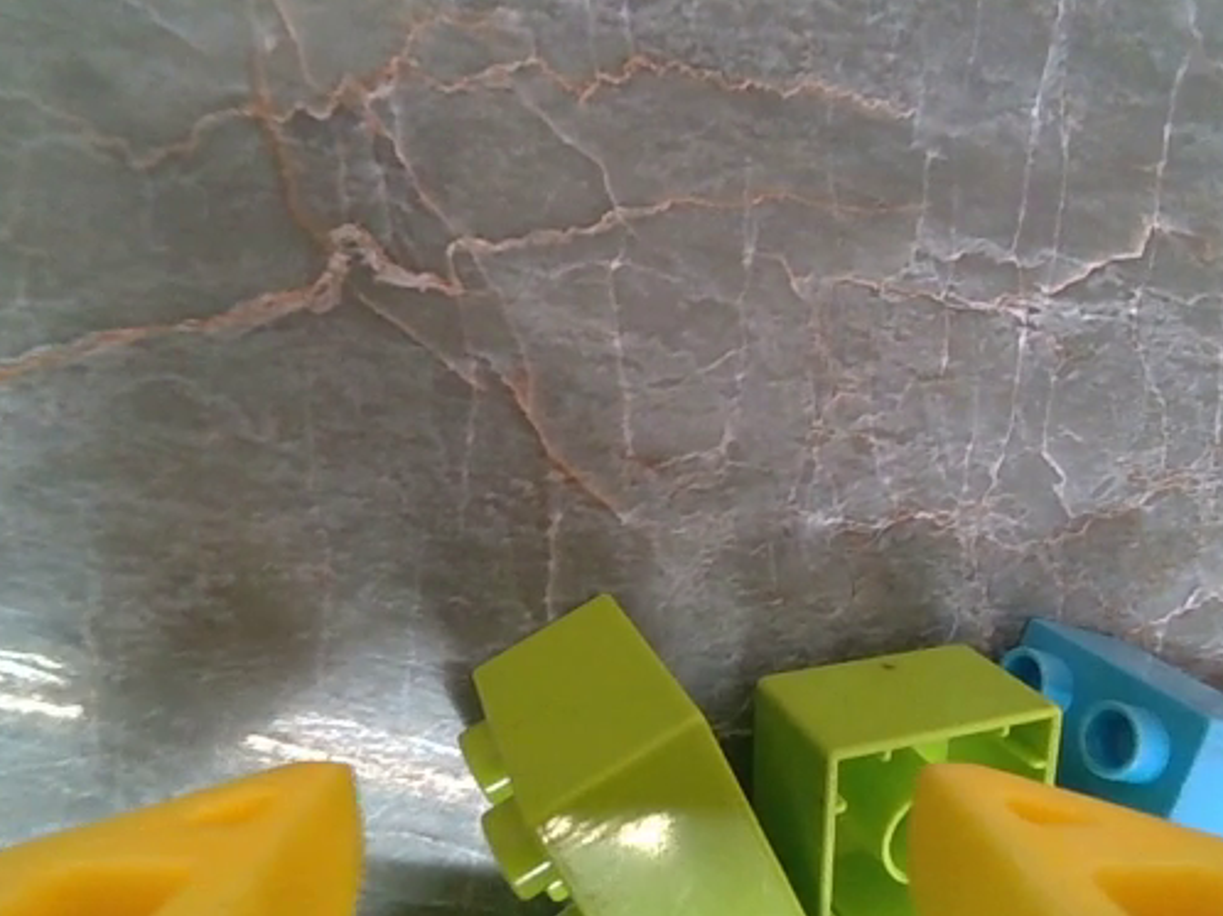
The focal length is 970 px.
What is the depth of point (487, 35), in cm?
10.0
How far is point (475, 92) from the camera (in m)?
0.10
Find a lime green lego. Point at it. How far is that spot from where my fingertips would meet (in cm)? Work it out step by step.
Where the fingertips would meet: at (631, 809), depth ≈ 9.4 cm
Lime green lego: at (622, 818), depth ≈ 9.1 cm
Forward = object depth - fingertip depth = 9.1 - 9.4 = -0.3 cm
Right of the fingertips ≈ -0.1 cm
Down from the fingertips ≈ 0.0 cm
Total distance = √(forward² + right² + down²) = √((-0.3)² + (-0.1)² + 0.0²) = 0.3 cm
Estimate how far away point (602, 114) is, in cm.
10.6
